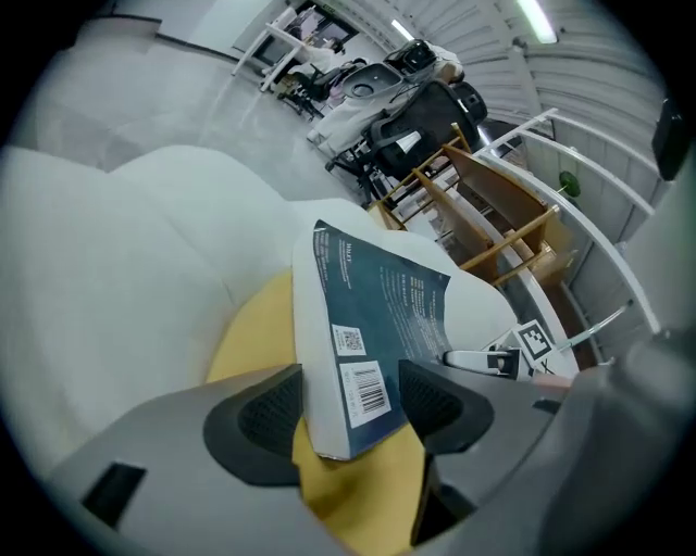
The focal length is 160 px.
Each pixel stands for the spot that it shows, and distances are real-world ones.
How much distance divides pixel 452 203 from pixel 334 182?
0.83 meters

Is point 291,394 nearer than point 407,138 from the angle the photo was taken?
Yes

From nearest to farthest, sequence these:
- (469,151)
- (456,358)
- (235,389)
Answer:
1. (235,389)
2. (456,358)
3. (469,151)

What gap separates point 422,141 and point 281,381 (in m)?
1.35

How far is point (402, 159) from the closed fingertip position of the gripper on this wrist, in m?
1.27

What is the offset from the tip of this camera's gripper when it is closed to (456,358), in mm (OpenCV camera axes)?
(126, 45, 65)

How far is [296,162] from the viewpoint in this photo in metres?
0.80

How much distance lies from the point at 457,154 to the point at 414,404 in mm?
979

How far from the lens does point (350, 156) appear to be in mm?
1319

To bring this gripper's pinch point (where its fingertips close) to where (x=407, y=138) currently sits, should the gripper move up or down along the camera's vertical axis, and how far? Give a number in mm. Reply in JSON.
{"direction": "up", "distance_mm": 984}

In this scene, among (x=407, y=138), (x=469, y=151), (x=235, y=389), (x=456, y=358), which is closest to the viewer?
(x=235, y=389)

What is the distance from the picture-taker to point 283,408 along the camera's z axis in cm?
6.5

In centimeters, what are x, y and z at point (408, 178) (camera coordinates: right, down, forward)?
(33.5, -58.5, 82.1)

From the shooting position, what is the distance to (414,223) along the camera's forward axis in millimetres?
1468

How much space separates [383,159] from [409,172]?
216mm

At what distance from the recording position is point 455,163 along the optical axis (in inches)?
27.38

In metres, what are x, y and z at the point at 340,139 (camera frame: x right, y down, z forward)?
(-0.077, -1.261, 1.196)

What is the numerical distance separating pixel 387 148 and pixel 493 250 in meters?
0.95

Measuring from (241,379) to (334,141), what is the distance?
1740 millimetres

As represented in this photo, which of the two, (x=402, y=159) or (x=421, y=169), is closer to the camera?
(x=421, y=169)

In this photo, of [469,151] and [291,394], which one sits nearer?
[291,394]

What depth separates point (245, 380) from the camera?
0.200 ft

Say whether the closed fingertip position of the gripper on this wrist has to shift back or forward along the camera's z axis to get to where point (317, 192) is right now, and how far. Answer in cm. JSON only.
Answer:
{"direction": "forward", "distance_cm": 67.3}

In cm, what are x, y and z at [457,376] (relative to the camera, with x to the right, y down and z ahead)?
(4.9, 4.4, 6.1)

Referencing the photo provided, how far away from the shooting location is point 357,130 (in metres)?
1.12

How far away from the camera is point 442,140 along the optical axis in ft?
2.68

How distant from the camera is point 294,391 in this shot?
0.07 m
